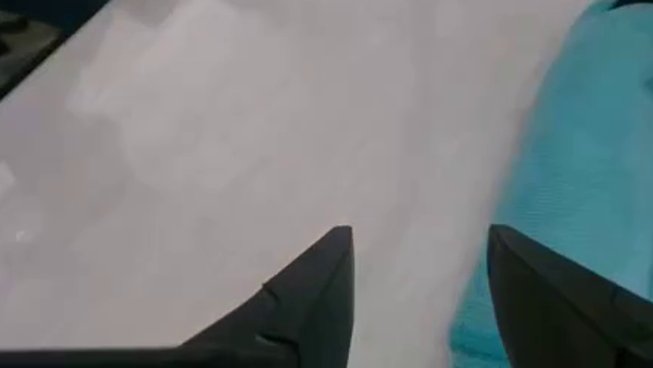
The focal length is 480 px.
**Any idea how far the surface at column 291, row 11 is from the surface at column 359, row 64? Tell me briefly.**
Around 59 millimeters.

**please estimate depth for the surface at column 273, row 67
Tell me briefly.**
The surface at column 273, row 67 sits about 263 millimeters away.

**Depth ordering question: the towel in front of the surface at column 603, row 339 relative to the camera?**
No

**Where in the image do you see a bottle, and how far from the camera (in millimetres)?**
I'd need a view that shows the bottle, and this one doesn't.

